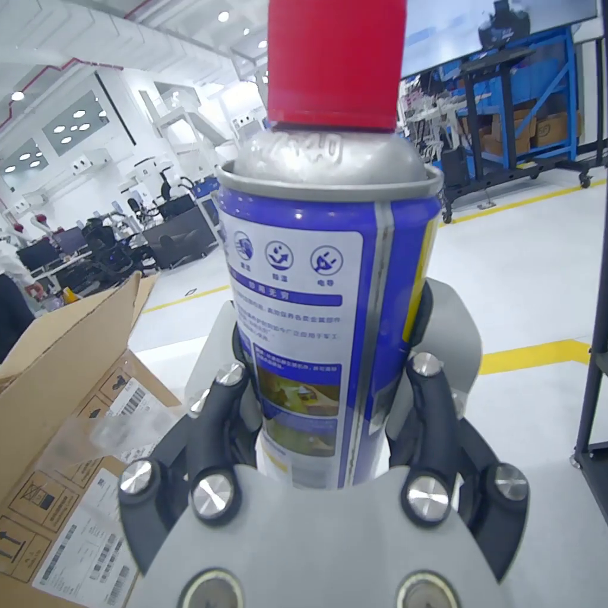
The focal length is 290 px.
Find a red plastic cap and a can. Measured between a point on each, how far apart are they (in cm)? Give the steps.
Red plastic cap: at (335, 55), depth ~ 5.8 cm
Can: at (331, 221), depth ~ 6.2 cm
Offset across the image ~ 3.5 cm
Depth offset = 6.2 - 5.8 = 0.4 cm
Straight-line distance = sqrt(offset across the image**2 + depth offset**2) = sqrt(3.5**2 + 0.4**2) = 3.5 cm
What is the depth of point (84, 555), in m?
0.223
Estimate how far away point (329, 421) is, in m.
0.091
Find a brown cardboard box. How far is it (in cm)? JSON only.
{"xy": [46, 558], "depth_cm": 19.5}
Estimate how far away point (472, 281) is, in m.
1.513
